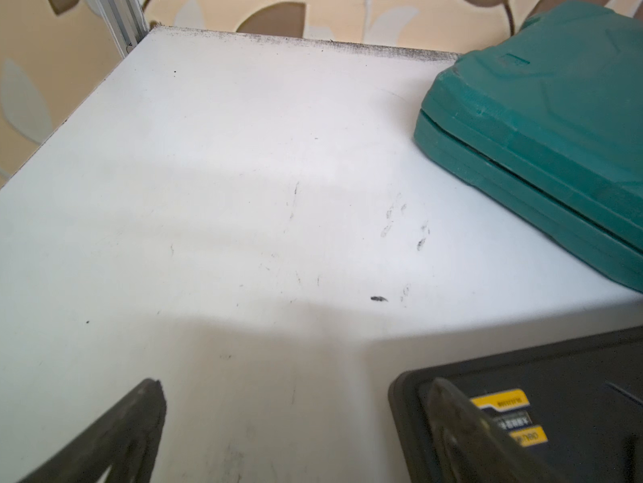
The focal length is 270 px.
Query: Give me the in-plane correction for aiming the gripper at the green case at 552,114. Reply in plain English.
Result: 15.8 centimetres to the right and 7.8 centimetres up, then it's aligned.
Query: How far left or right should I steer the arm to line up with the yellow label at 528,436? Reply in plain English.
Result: 9.1 centimetres to the right.
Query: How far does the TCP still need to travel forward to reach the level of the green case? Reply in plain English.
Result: Around 11.9 centimetres to go.
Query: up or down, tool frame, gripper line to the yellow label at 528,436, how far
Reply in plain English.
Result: Estimate: 2.5 centimetres down.
